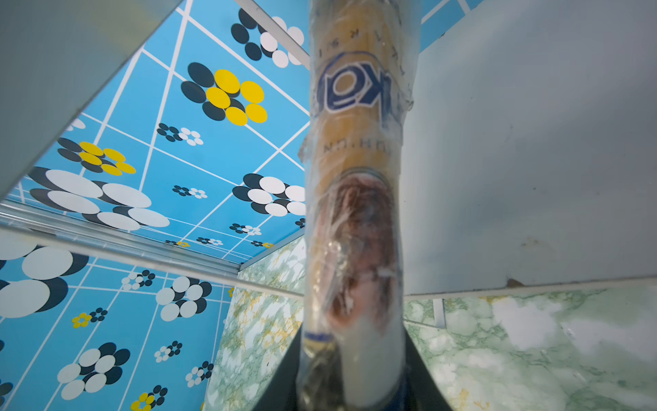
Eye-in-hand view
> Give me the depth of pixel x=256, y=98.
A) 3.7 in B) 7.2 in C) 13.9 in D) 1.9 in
C)
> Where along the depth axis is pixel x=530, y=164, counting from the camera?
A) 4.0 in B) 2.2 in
A)
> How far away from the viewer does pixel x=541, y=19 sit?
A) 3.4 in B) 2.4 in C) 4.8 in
C)
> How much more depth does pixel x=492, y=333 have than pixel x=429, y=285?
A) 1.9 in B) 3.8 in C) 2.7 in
B)
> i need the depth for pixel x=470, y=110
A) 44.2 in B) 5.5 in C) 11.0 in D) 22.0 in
B)
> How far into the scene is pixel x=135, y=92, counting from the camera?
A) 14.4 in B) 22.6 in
A)
